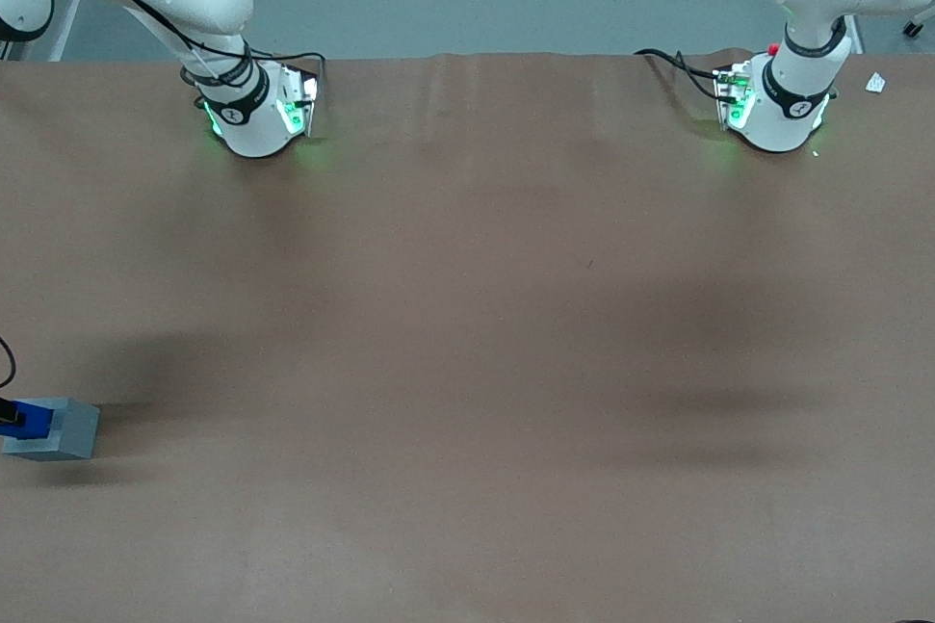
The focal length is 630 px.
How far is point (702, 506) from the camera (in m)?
1.031
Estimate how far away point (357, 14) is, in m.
2.499
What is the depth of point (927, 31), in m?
2.425
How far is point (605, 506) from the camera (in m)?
1.039
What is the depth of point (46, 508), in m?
1.053
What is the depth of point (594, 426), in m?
1.083
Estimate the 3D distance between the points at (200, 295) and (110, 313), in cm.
16.9
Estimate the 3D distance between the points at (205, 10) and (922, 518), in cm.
135.3
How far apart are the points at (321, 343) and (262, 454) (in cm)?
21.9
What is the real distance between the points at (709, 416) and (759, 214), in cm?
42.6
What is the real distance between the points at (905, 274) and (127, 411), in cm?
142.8
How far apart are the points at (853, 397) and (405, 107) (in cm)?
103.5
